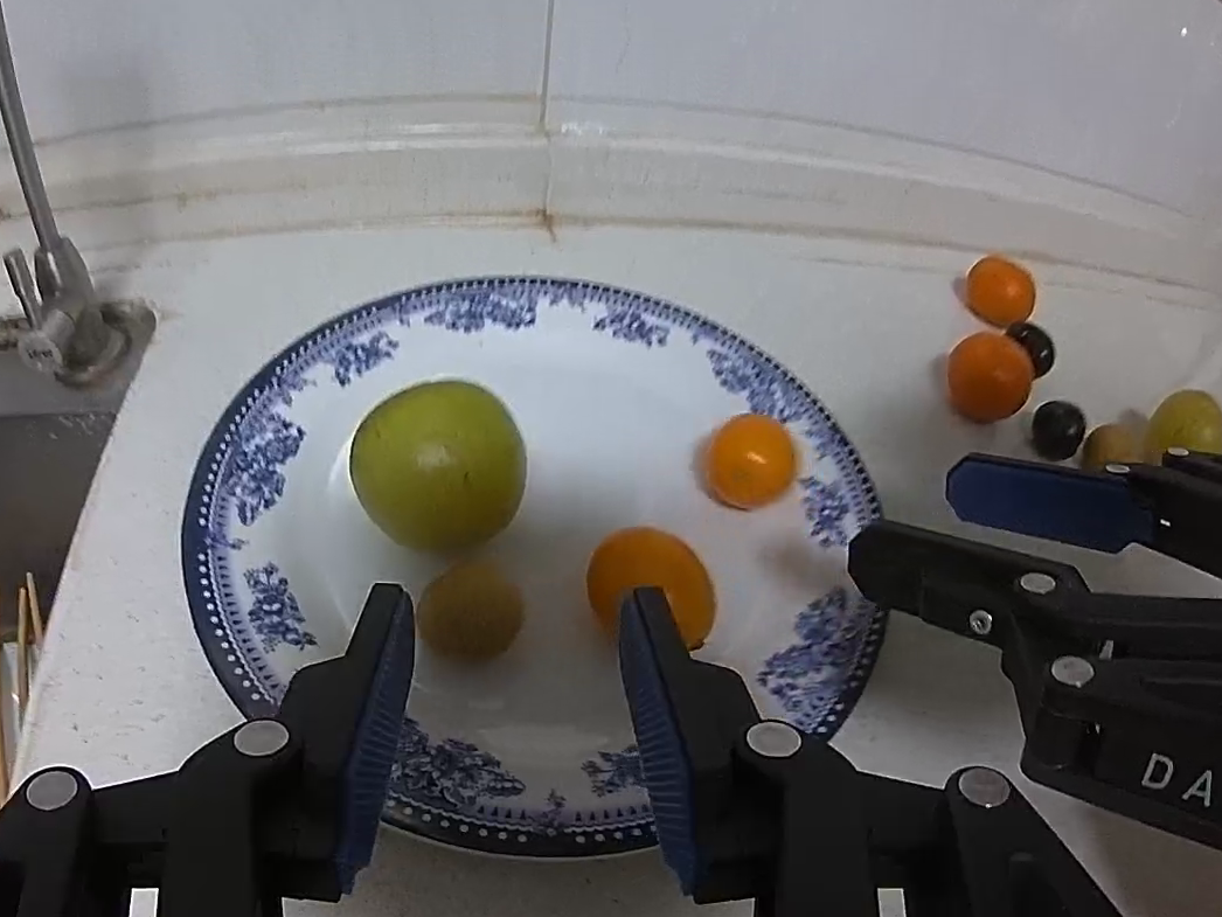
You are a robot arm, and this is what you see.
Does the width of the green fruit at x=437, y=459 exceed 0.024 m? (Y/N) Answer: Y.
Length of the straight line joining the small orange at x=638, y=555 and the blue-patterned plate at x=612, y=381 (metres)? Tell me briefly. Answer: Around 0.099 m, point to point.
